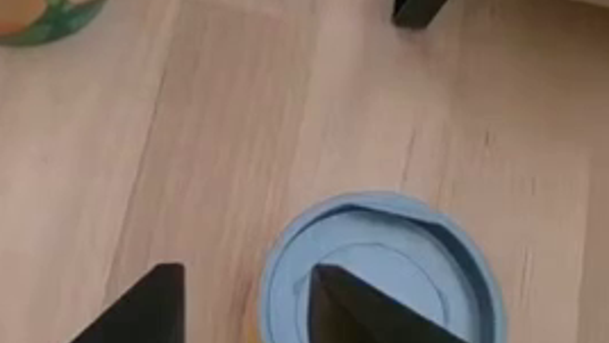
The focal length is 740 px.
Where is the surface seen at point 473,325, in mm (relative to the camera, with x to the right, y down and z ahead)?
(43, 41, 204)

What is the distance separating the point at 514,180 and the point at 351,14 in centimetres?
7.6

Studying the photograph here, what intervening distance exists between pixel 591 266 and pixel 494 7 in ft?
0.301

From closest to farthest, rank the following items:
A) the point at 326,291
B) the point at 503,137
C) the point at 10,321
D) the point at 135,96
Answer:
the point at 326,291, the point at 10,321, the point at 135,96, the point at 503,137

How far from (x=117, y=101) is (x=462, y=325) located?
0.399 feet

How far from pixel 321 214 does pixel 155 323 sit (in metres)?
0.117

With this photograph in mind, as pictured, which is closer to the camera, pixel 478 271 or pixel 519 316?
pixel 478 271

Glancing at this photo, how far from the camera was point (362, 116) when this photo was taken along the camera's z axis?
0.813 feet

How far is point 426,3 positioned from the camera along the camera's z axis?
0.793 ft

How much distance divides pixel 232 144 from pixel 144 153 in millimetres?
28

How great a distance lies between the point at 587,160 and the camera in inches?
10.22

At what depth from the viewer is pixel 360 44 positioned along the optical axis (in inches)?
10.07

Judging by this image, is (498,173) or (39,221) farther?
(498,173)

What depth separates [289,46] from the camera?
25.0 centimetres

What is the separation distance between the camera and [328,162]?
24.0 centimetres

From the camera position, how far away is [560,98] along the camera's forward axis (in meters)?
0.265

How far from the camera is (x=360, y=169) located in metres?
0.242

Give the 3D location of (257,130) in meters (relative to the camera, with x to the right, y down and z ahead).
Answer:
(-0.016, -0.013, 0.239)

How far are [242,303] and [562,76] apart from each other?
0.439ft

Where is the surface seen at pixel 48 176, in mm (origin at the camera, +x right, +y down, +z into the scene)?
(-78, 1, 219)

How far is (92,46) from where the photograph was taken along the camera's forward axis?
0.235 m

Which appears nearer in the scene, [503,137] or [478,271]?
[478,271]

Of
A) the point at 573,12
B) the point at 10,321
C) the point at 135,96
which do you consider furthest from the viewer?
the point at 573,12
